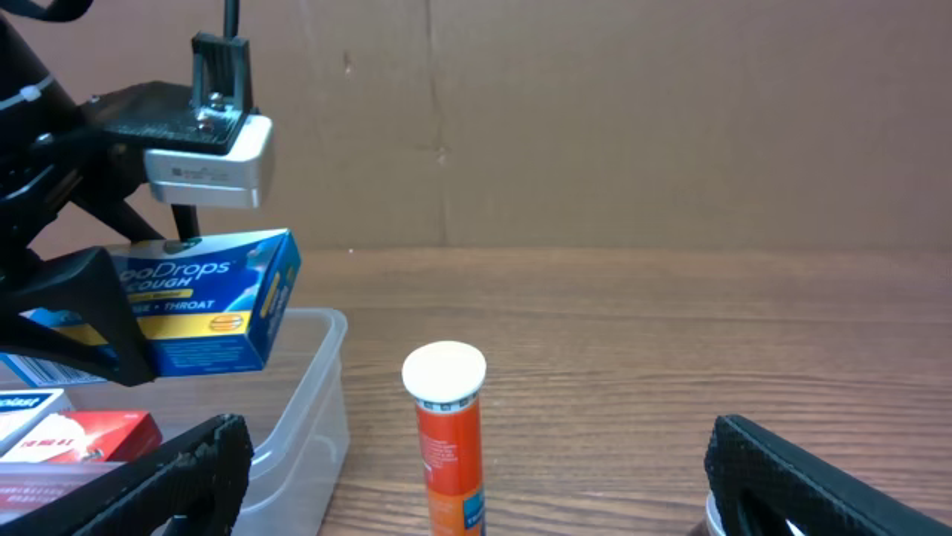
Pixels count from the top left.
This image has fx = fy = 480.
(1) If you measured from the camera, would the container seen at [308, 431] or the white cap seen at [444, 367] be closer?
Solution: the white cap
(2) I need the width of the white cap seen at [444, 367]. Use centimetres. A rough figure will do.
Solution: about 3 centimetres
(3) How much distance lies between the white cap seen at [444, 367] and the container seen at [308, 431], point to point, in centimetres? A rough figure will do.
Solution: about 10 centimetres
